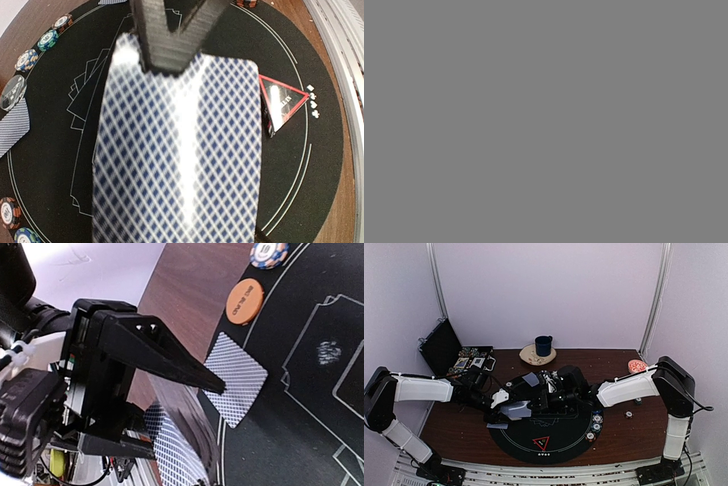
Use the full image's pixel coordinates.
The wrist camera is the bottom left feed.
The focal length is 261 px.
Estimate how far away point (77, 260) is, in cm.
48.1
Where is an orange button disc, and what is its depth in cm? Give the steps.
Pixel: (244, 301)
Edges: (233, 324), (255, 280)
Size in pixels = √((255 - 233)² + (324 - 280)²) = 49 px
Real size ≈ 5.0 cm
Distance from the camera = focal length · real size / size in pixels = 261 · 5.0 / 49 = 26.6 cm
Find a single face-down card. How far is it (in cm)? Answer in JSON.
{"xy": [235, 377], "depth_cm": 24.5}
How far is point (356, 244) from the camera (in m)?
0.167
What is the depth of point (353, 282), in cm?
16.6
